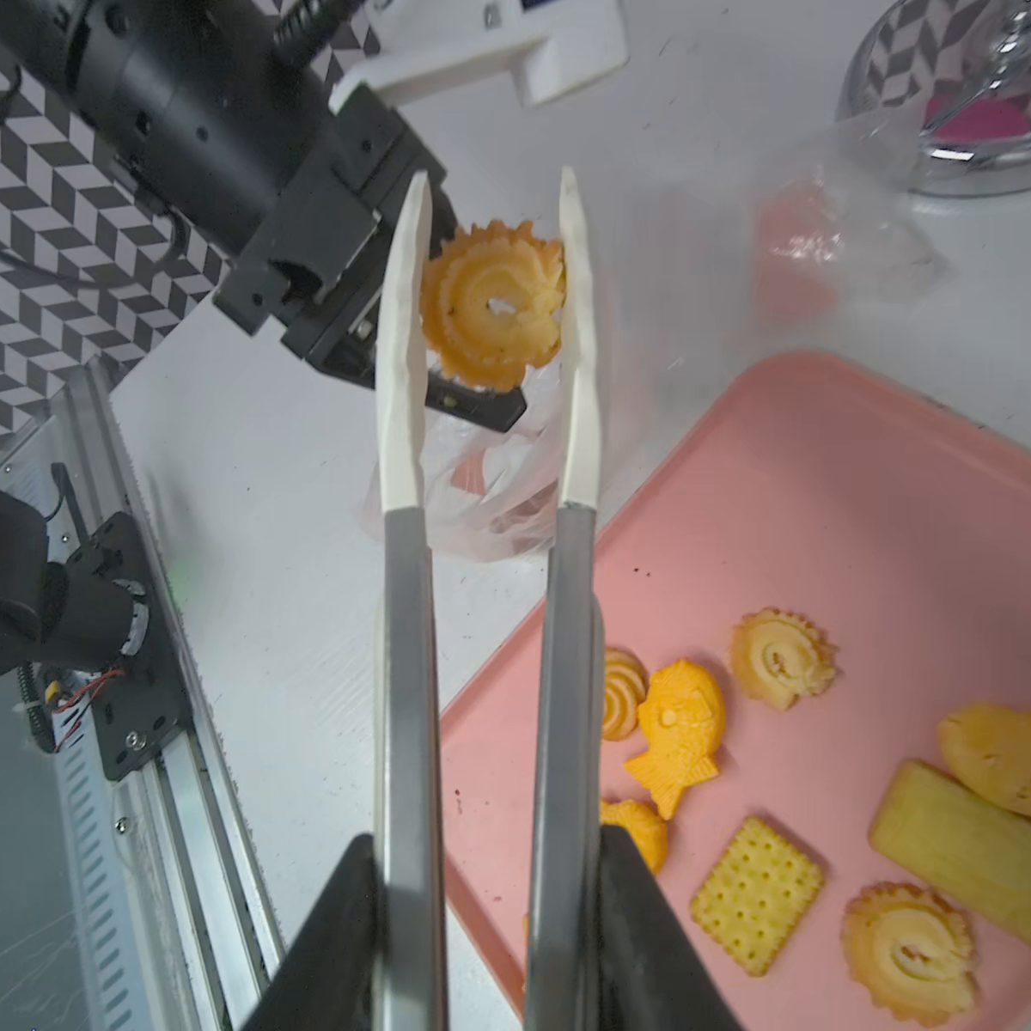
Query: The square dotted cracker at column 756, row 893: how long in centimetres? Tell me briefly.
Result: Roughly 4.7 cm.
